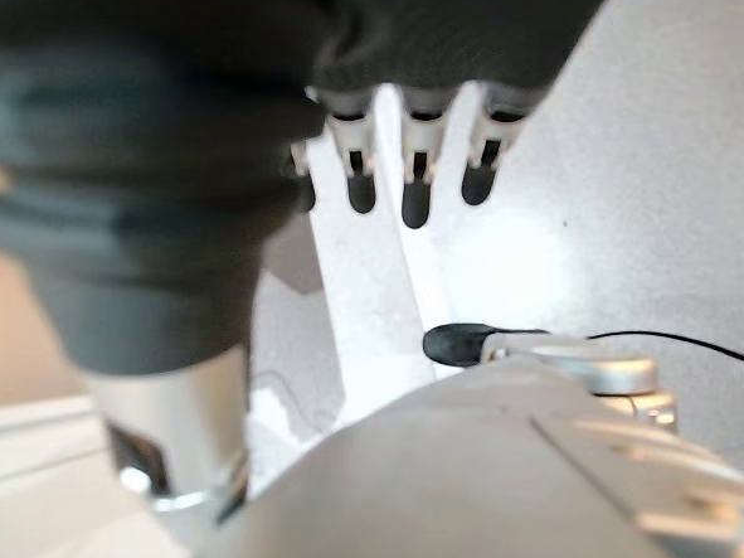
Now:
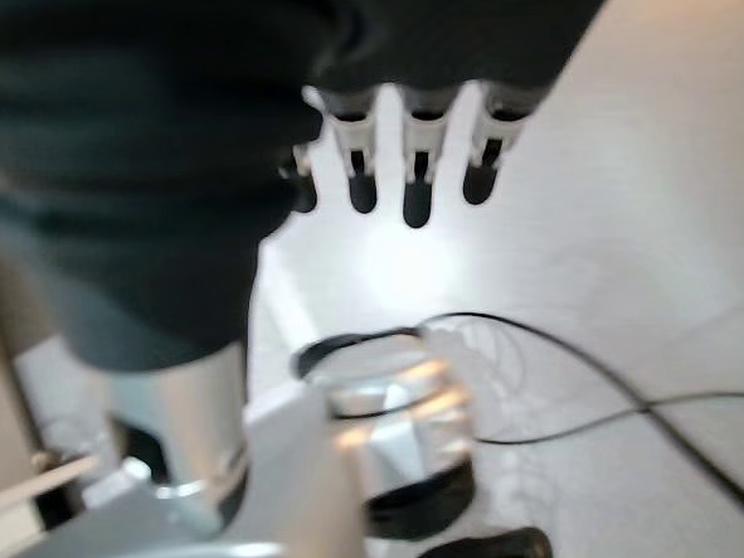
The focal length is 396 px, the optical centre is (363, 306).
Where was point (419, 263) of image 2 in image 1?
[576, 271]
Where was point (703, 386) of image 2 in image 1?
out of view
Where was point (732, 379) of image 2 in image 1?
out of view
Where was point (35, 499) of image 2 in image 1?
hidden
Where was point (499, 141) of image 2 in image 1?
on the gripper
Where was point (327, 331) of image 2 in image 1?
[462, 318]
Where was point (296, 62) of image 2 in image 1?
on the gripper
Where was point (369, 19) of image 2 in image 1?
on the gripper
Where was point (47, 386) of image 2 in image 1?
hidden
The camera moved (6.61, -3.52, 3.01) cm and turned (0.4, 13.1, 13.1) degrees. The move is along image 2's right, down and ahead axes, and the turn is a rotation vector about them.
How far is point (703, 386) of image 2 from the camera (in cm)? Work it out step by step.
Same point in image 1: out of view, so can't triangulate
Depth ≈ 54.5 cm
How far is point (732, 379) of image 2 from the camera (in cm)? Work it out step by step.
Same point in image 1: out of view, so can't triangulate
Depth ≈ 54.0 cm
